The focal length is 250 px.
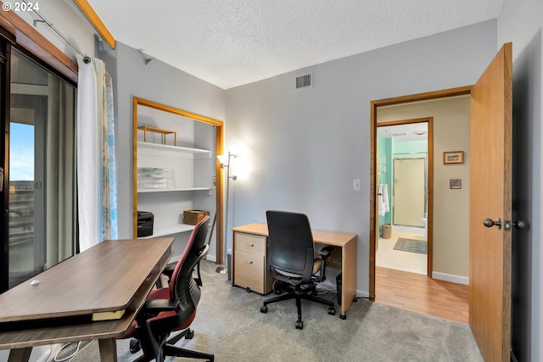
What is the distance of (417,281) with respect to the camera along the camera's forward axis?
3.19m

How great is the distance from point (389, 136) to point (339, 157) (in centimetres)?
377

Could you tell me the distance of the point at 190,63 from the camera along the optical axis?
2975 millimetres

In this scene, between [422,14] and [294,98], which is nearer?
[422,14]

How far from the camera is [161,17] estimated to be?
6.98 feet

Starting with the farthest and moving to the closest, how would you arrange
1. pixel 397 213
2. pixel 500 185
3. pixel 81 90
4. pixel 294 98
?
1. pixel 397 213
2. pixel 294 98
3. pixel 81 90
4. pixel 500 185

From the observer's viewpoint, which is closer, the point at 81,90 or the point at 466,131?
the point at 81,90

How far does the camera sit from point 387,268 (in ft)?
12.1

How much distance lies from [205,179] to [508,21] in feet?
12.3

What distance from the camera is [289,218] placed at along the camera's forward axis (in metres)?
2.19

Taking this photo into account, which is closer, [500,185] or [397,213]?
[500,185]

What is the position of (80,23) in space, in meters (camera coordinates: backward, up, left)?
(-2.10, 1.34, 1.62)

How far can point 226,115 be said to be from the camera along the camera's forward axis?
3789 millimetres

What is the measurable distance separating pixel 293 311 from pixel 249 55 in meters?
2.74

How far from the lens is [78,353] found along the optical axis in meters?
1.78

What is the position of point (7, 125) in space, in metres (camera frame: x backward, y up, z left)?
(-1.44, 0.32, 1.53)

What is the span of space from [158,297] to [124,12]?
2269 mm

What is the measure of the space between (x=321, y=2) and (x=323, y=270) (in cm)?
225

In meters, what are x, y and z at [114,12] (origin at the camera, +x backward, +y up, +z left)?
(-2.07, 1.41, 1.31)

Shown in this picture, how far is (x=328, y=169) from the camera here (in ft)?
9.55

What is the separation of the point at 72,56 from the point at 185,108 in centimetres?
130

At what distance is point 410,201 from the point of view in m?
6.69

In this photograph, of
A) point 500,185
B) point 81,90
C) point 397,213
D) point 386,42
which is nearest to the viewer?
point 500,185
